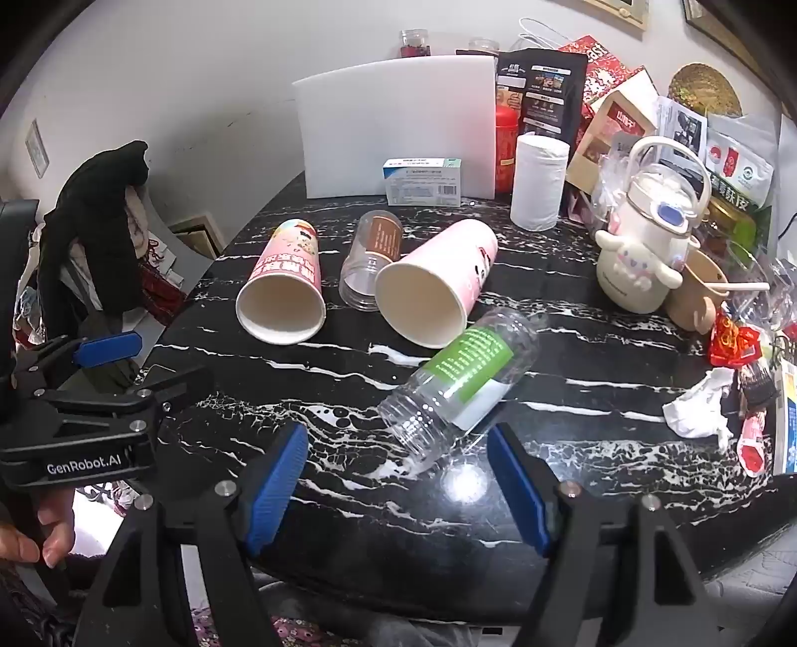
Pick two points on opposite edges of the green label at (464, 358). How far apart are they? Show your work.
True span ≈ 3.9 cm
Edges: (450, 343), (486, 382)
Span in pixels = √((486 − 450)² + (382 − 343)²) = 53 px
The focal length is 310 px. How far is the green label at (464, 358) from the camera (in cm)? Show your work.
Distance = focal length × true span ÷ span in pixels = 310 × 3.9 ÷ 53 = 22.8 cm
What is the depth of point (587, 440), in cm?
21.2
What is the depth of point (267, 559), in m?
0.18
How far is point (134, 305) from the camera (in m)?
0.66
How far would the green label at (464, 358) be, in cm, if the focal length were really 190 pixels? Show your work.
Distance = focal length × true span ÷ span in pixels = 190 × 3.9 ÷ 53 = 14.0 cm
